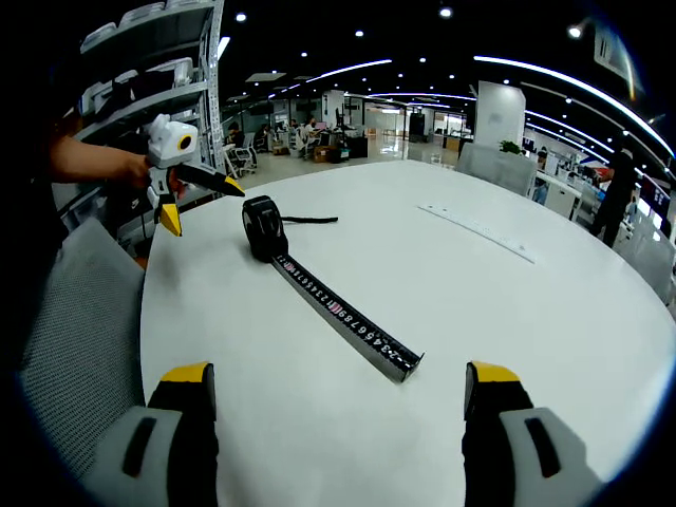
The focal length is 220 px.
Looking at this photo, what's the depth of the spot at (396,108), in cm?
518.3 cm.
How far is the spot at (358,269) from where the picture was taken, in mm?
301 mm.
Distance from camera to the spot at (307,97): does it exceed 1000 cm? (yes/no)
No.
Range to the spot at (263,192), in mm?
599 mm.
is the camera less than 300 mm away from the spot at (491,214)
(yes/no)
No.
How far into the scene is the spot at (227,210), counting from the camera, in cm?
49.8 cm.
